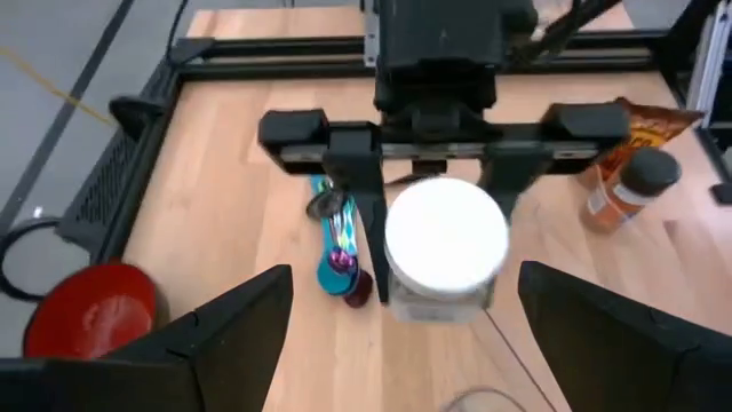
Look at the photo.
Suppose the image is mirrored top-to-bottom; is the white-lidded jar then positioned lower in it than the brown packet at pixel (659, 124)? No
Suppose a coordinate system puts the white-lidded jar at a lower x than the brown packet at pixel (659, 124). Toward which image side, left or right, does x increase? Right
For 'the gripper does not have the brown packet at pixel (659, 124) on its ___ side' to be accurate in the camera view, which word goes in the blank, left or right? Left
Assuming the brown packet at pixel (659, 124) and the white-lidded jar were identical in real size, which would cover more pixels, the brown packet at pixel (659, 124) or the white-lidded jar? The white-lidded jar
In normalised coordinates running from -1 at the left edge to +1 at the right edge, is the red bowl at pixel (95, 314)'s horizontal coordinate positive or negative? Negative
Scanning the photo from top to bottom, which of the white-lidded jar or the brown packet at pixel (659, 124) would you reach last? The white-lidded jar
